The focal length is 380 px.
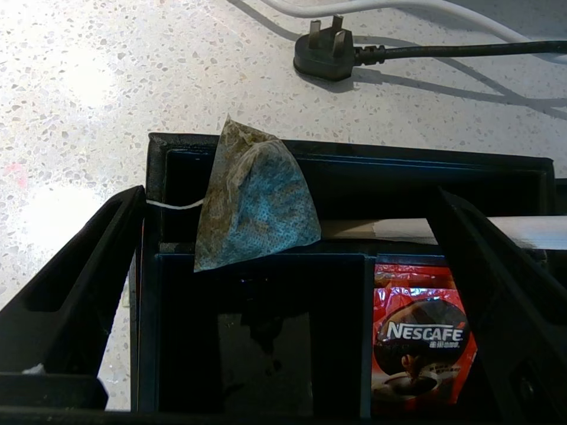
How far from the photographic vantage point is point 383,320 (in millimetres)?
170

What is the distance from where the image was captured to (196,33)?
0.256 metres

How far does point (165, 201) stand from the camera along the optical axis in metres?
0.122

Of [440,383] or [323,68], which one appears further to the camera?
[323,68]

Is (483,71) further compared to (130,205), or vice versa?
(483,71)

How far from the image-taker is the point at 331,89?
26.8 centimetres

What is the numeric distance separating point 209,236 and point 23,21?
0.738ft

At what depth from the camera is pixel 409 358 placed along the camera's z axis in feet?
0.572

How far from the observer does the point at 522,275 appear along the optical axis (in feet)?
0.290

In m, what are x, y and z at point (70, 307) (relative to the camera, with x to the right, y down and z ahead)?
(-0.042, 0.019, 0.072)

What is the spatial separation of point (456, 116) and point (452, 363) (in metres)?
0.184

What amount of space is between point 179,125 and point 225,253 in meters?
0.151

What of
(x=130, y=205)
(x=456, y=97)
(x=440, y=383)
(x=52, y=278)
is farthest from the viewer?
(x=456, y=97)

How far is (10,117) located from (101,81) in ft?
0.185

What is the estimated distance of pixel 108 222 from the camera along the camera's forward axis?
0.098 meters

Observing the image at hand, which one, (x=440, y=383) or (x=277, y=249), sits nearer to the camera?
(x=277, y=249)

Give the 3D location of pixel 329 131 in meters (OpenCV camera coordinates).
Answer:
(0.030, -0.055, 0.259)

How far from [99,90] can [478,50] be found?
0.809 feet

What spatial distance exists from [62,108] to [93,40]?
2.07 inches

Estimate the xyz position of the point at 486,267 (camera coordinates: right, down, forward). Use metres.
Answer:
(0.047, 0.013, 0.092)

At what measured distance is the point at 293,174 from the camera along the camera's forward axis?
0.376ft

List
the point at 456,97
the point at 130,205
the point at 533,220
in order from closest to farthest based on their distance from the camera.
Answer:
the point at 130,205, the point at 533,220, the point at 456,97

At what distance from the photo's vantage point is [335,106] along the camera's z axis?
0.265 metres
